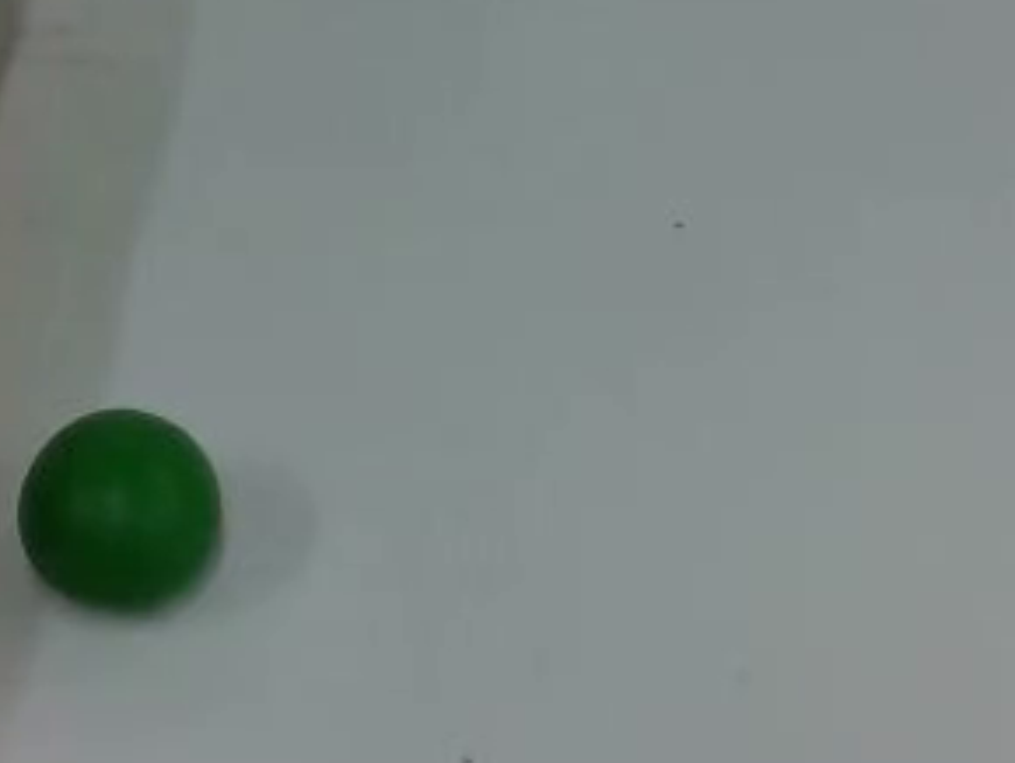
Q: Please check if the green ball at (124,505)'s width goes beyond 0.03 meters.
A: yes
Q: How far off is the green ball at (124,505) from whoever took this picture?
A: around 44.4 centimeters
